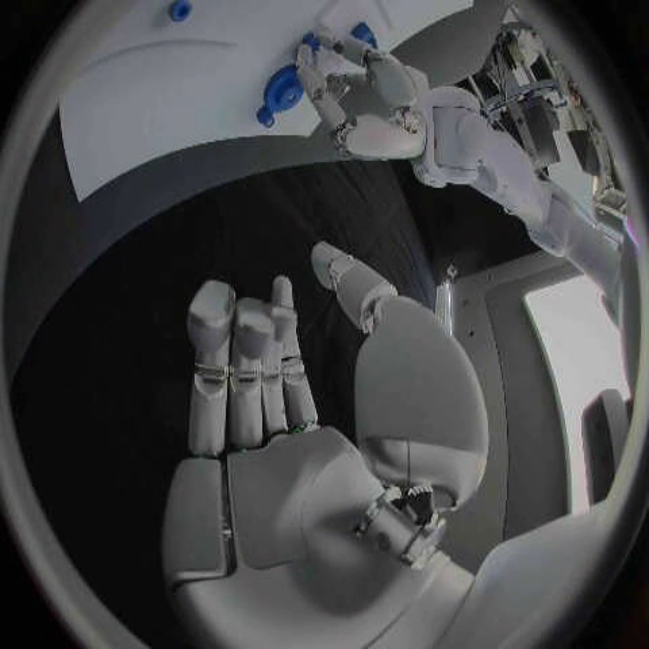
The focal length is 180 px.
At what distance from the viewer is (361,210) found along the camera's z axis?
1.290 meters

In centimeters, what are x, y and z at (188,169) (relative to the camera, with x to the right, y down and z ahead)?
(-18.0, -16.9, 17.5)

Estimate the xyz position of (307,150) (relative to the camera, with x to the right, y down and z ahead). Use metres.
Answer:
(-0.031, -0.355, 0.385)

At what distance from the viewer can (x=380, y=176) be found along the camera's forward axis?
5.591ft

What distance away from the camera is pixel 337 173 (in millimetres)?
1121

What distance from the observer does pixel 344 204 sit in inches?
44.49

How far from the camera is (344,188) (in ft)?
3.796

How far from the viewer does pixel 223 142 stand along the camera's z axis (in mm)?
184

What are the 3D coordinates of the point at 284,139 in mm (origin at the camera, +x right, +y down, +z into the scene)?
(-68, -286, 280)

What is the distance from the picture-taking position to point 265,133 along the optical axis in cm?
22.3

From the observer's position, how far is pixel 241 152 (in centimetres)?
23.1

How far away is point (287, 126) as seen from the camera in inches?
9.45
